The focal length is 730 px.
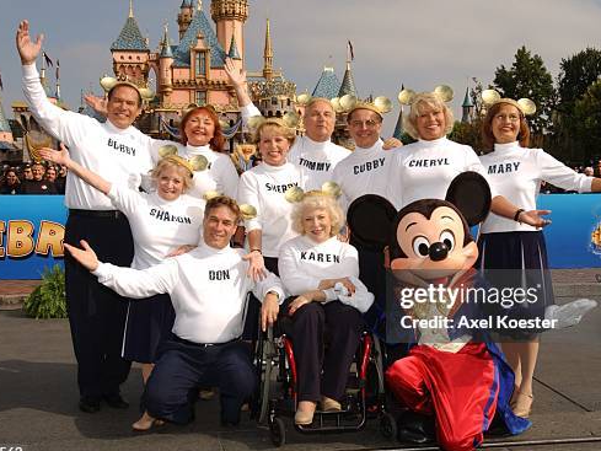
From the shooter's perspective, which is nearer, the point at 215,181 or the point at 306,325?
the point at 306,325

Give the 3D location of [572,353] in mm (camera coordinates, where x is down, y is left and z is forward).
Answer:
(1116, -2372, 6364)

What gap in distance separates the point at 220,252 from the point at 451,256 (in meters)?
1.41

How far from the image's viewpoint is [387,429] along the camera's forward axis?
163 inches

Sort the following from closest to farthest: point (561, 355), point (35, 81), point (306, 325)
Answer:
point (306, 325)
point (35, 81)
point (561, 355)

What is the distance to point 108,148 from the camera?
196 inches

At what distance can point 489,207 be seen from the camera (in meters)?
4.34

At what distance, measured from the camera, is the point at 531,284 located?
4.54 meters

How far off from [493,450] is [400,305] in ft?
3.06

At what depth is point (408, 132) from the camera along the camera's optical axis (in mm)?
4640

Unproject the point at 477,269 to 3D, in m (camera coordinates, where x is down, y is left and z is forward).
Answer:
(0.28, -1.12, 4.63)

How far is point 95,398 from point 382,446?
6.50 feet

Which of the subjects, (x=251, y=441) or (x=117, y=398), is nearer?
(x=251, y=441)

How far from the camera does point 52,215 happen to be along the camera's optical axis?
9.91 meters

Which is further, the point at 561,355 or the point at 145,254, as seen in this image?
the point at 561,355

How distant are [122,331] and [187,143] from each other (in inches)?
54.0

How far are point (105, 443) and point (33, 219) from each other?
249 inches

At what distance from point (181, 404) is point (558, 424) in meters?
2.24

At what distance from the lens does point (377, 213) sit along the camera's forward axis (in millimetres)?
4423

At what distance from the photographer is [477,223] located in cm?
437

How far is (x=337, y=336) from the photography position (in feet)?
13.4

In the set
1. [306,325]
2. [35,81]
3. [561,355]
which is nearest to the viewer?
[306,325]

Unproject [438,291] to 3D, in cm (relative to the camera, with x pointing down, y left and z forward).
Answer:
(38, -78, 415)
